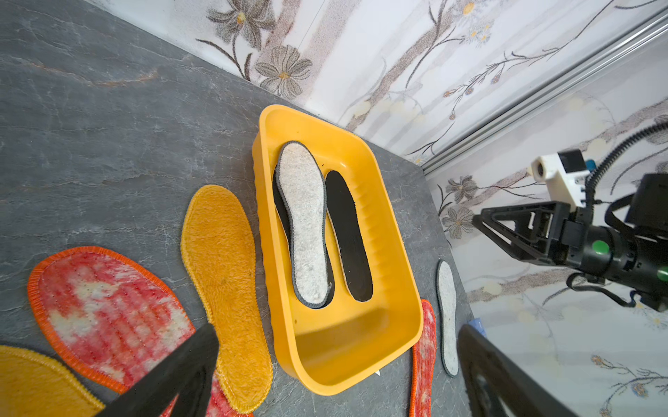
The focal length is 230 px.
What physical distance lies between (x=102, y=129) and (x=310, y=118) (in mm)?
251

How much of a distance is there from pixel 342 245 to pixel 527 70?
25.48 inches

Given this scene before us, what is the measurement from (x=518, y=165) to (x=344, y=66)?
57.8cm

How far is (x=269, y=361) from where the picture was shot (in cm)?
26.0

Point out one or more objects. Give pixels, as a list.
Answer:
- black insole [278, 202]

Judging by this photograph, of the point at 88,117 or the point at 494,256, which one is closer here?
the point at 88,117

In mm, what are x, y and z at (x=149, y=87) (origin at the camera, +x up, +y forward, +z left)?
(143, 298, 244)

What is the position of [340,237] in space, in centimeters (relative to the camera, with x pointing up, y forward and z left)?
(-5.1, 39.6, -0.2)

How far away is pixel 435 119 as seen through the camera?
26.66 inches

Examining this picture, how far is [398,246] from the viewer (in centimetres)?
40.7

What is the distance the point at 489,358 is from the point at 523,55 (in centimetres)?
72.6

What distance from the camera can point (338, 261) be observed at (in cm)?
38.6

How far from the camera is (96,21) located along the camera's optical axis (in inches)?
11.27

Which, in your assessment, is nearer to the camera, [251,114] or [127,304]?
[127,304]

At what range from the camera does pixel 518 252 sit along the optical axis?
321mm

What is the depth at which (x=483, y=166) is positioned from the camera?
0.75m

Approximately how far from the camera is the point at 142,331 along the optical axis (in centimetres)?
20.3

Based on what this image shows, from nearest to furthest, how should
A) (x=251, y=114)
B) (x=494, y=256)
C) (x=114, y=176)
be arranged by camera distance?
1. (x=114, y=176)
2. (x=251, y=114)
3. (x=494, y=256)
